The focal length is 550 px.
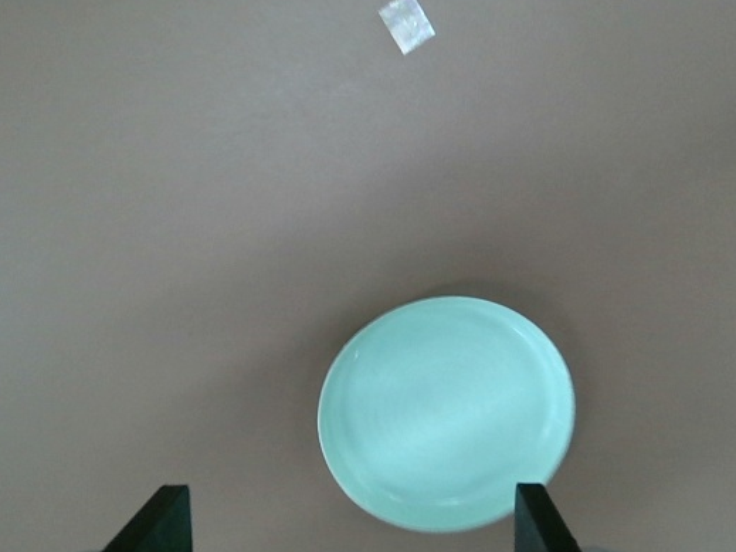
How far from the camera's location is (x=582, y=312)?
39.0cm

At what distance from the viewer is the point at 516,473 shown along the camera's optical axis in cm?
41.5

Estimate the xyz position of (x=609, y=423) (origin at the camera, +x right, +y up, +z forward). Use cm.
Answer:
(18.5, -11.3, 41.2)

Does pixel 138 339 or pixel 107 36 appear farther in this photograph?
pixel 138 339

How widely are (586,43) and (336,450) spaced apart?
324 mm

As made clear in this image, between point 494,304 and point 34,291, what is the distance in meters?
0.313

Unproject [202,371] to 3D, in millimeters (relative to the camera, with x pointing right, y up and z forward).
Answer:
(-118, -68, 394)

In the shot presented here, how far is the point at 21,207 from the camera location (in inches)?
14.29

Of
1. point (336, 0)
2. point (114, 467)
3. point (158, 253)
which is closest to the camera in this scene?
point (336, 0)

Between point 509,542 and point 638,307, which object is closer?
point 638,307

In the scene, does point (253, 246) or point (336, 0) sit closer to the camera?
point (336, 0)

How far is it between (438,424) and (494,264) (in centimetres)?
12.6

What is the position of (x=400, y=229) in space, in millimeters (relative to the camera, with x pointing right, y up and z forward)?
(22, 31, 372)

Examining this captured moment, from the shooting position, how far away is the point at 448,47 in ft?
1.128

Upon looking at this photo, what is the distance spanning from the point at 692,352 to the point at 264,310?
0.317 m

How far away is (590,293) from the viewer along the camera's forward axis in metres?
0.386

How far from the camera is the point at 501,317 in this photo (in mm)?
384

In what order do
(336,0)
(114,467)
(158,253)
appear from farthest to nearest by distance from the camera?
(114,467) → (158,253) → (336,0)

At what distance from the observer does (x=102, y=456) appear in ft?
1.342

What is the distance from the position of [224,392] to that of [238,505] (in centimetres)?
9.6

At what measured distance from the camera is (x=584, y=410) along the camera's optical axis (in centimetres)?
40.8

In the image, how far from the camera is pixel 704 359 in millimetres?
401

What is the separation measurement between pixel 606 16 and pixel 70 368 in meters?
0.428
